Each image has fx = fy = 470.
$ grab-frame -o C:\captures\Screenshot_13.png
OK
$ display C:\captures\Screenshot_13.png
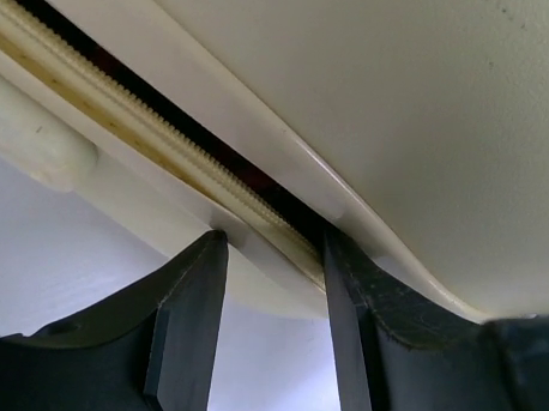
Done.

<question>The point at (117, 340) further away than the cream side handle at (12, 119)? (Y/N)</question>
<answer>N</answer>
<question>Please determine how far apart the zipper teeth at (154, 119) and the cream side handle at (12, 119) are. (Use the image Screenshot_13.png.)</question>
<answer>4.1 centimeters</answer>
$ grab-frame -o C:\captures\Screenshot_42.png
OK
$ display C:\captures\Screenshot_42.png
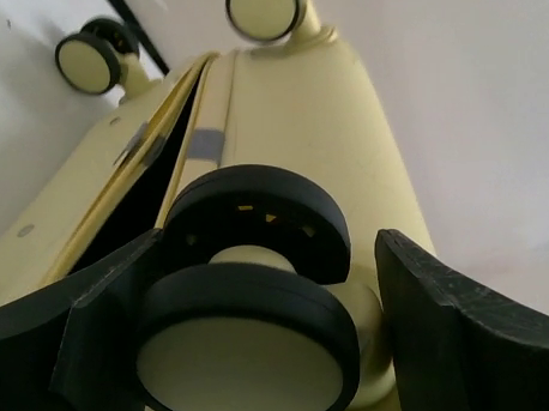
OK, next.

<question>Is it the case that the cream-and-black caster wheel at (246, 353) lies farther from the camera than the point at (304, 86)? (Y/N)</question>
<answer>N</answer>
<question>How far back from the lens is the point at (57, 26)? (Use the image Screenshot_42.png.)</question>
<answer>42.6 centimeters</answer>
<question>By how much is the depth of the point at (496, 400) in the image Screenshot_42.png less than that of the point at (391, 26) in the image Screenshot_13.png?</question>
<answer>3.4 centimeters</answer>
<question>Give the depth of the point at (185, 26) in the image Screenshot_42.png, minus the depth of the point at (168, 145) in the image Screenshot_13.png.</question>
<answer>45.0 centimeters</answer>
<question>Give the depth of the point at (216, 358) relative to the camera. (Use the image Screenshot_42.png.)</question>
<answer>10.1 centimeters</answer>
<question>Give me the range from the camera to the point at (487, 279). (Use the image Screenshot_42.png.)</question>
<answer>99.3 centimeters</answer>
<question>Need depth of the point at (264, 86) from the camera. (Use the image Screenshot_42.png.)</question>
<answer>29.1 centimeters</answer>
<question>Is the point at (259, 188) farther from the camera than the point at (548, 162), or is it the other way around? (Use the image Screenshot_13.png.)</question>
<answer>The point at (259, 188)</answer>
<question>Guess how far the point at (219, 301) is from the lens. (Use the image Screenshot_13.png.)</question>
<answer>13.5 centimeters</answer>
